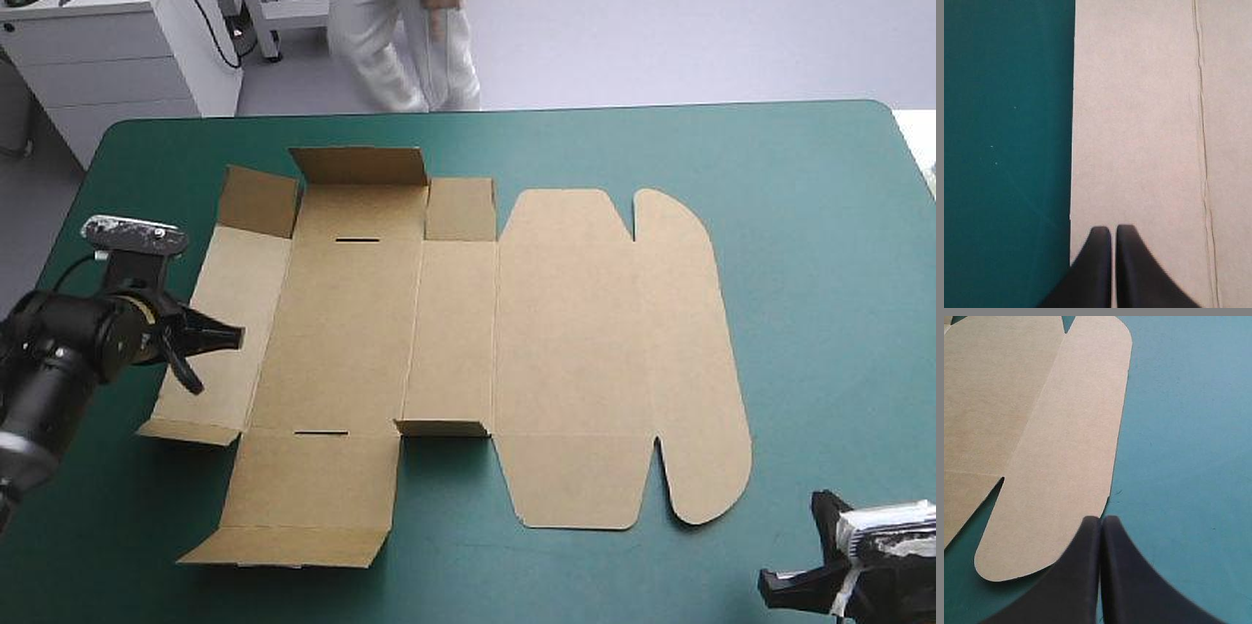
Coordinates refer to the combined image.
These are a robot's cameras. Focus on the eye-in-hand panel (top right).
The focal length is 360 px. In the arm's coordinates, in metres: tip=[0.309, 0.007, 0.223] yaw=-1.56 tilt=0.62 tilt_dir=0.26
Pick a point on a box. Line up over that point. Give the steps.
Box: pixel (1245, 145)
Going straight down, the gripper lands at: (1152, 245)
Offset right in the picture ≈ 0.080 m
Offset up in the picture ≈ 0.078 m
Picture right, in the arm's axes = (cos(yaw), sin(yaw)) = (cos(-1.56), sin(-1.56)) = (0.011, -1.000)
Picture up, in the arm's axes = (-sin(yaw), cos(yaw)) = (1.000, 0.011)
Move = offset right × picture right + offset up × picture up = 0.080 × (0.011, -1.000) + 0.078 × (1.000, 0.011) = (0.079, -0.079) m
Target = tip + move = (0.309, 0.007) + (0.079, -0.079) = (0.388, -0.072) m
Distance to move = √(0.079² + (-0.079)²) = 0.112 m
Lined up before the move (within 0.02 m)? 0.112 ≥ 0.02, so no
